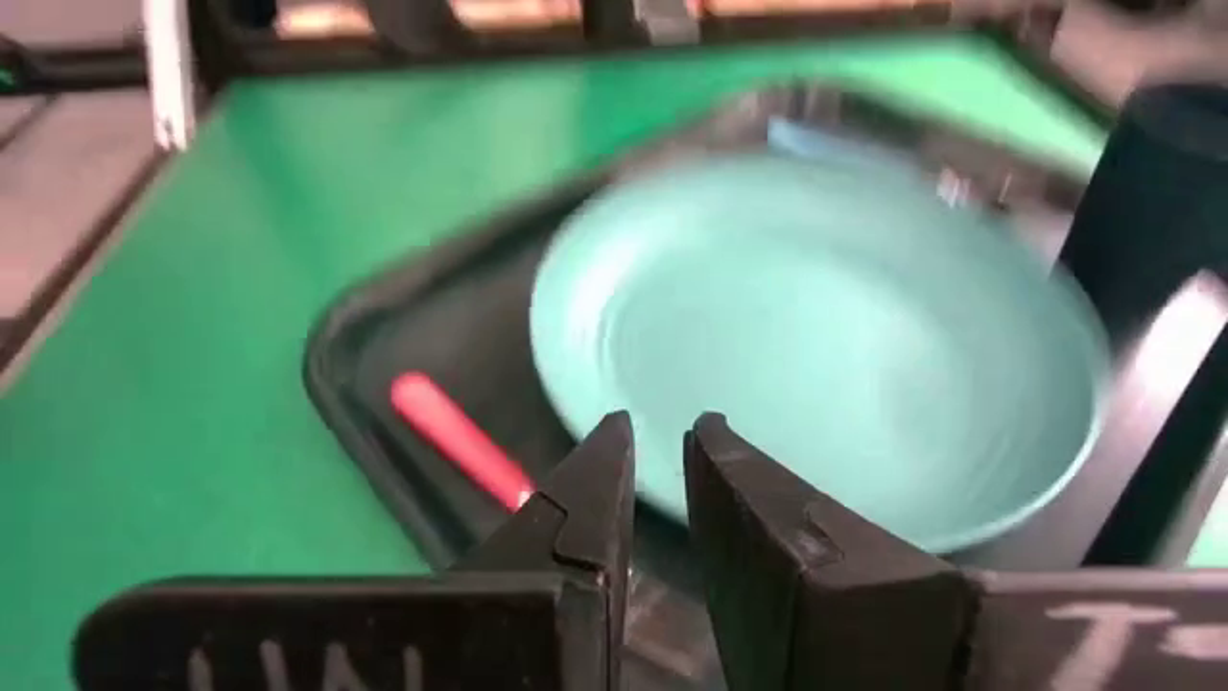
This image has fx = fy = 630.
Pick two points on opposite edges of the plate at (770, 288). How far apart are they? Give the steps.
Actual size ~ 25.0 cm
Edge pixels: (530, 310), (1101, 383)
Size in the image = sqrt((1101 - 530)**2 + (383 - 310)**2) = 576 px
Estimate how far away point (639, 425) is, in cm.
28.7
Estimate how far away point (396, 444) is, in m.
0.287
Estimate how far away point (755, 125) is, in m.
0.489
